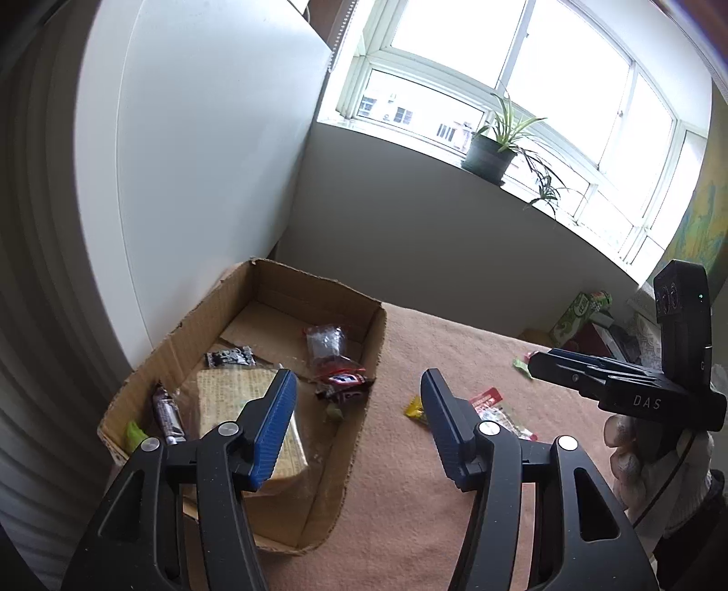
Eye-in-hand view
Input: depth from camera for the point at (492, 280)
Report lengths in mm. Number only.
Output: 849
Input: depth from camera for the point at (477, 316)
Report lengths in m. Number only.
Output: 0.945
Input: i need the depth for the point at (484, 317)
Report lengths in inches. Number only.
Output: 37.1
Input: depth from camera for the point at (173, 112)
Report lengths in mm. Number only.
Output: 137
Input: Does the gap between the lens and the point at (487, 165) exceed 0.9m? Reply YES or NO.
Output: NO
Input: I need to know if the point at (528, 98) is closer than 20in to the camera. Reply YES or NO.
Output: NO
